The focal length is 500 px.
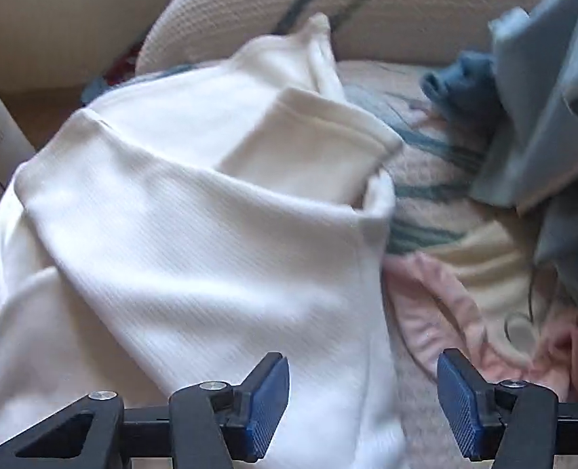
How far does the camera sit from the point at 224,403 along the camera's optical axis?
3.76 inches

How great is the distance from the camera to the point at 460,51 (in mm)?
373

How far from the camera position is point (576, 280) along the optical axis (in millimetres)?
205

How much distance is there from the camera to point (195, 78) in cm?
42.6

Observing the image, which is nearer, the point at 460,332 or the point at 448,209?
the point at 460,332

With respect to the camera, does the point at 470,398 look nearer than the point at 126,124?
Yes

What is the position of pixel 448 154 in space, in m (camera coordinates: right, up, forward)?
(0.100, 0.052, 0.307)

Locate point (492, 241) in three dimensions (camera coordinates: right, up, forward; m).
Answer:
(0.109, -0.004, 0.256)

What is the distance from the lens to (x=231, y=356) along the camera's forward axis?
0.760 feet

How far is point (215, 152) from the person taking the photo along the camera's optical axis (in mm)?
343

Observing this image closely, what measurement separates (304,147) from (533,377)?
181 millimetres

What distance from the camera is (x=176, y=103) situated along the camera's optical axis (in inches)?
15.85

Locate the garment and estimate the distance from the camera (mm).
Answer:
(201, 248), 272 mm

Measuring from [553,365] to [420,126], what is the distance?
18.7 cm

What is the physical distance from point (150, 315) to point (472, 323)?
0.518 ft

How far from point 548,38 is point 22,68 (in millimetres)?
1317

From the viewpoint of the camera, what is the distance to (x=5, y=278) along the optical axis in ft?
1.077

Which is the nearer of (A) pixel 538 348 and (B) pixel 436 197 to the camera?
(A) pixel 538 348
